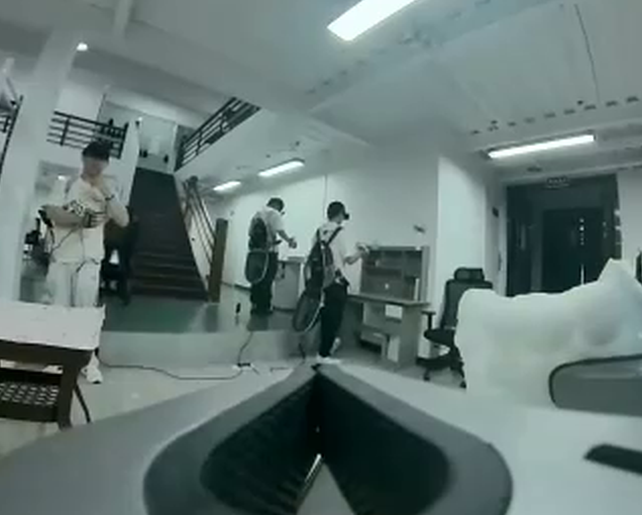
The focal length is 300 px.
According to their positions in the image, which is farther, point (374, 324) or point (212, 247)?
point (212, 247)

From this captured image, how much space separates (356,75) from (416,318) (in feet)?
8.038

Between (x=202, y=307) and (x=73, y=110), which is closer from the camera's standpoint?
(x=202, y=307)

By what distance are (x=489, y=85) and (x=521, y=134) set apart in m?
1.010

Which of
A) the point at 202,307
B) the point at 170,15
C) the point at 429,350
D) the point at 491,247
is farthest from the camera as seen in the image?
the point at 491,247

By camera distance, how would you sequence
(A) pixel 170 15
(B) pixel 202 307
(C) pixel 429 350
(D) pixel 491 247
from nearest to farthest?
(A) pixel 170 15 → (C) pixel 429 350 → (B) pixel 202 307 → (D) pixel 491 247

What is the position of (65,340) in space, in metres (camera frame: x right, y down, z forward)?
(-0.869, 0.316, 0.860)

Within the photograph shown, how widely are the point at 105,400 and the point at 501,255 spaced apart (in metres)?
5.207

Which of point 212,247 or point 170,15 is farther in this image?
point 212,247

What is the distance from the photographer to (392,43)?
2.019 m

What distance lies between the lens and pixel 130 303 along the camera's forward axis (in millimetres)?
3116

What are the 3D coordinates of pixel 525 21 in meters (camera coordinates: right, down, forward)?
(1.438, -1.549, 1.478)

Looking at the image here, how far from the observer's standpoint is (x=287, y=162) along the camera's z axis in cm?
423.0

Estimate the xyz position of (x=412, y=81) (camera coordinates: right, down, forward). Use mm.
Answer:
(883, -1621, 2494)

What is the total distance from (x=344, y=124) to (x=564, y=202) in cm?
389.3

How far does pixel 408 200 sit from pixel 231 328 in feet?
7.657

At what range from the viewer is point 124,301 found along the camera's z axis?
10.205ft

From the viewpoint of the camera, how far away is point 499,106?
8.849ft

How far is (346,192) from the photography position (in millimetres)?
3982

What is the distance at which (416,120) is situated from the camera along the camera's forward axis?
3.226m

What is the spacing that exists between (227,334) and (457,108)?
327.2cm

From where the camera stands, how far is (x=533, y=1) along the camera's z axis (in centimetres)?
124.0

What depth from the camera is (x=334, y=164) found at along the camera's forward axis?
4.187m
